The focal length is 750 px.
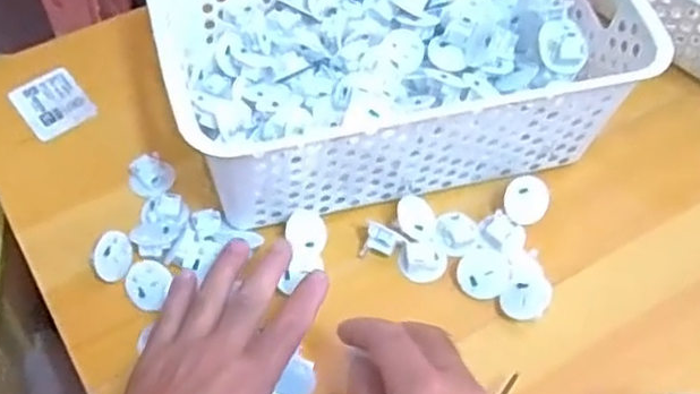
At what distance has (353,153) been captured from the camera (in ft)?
1.530

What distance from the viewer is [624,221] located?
554mm

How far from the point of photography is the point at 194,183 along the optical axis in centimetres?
57.1

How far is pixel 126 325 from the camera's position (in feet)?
1.582

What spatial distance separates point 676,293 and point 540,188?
0.385ft

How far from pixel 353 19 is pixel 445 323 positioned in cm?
23.1

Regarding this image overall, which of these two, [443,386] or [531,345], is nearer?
[443,386]

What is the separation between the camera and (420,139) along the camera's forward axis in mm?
481

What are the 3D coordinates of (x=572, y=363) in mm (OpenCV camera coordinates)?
(141, 108, 480)

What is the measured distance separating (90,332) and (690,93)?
19.28 inches

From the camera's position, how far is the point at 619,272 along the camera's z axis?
1.734 ft

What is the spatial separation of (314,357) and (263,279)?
80 mm

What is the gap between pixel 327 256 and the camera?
509mm

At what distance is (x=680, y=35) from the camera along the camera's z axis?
0.598 metres

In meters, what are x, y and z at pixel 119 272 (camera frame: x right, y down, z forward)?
(-0.155, 0.051, 0.489)

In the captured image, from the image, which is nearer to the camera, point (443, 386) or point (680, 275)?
point (443, 386)

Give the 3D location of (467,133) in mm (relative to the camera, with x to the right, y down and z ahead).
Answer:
(73, -39, 487)

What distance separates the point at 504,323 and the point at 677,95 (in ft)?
0.826

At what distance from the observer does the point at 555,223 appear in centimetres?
55.3

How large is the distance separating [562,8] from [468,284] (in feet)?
0.703
